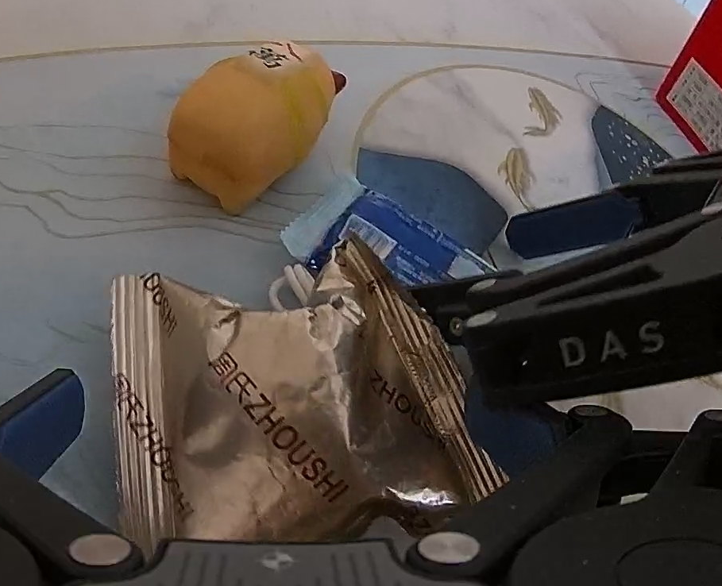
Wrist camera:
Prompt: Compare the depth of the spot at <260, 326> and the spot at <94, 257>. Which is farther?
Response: The spot at <94, 257>.

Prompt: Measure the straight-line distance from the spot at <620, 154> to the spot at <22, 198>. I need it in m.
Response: 0.32m.

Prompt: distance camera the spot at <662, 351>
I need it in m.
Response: 0.10m.

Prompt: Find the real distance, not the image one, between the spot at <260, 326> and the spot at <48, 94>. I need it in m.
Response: 0.17m.

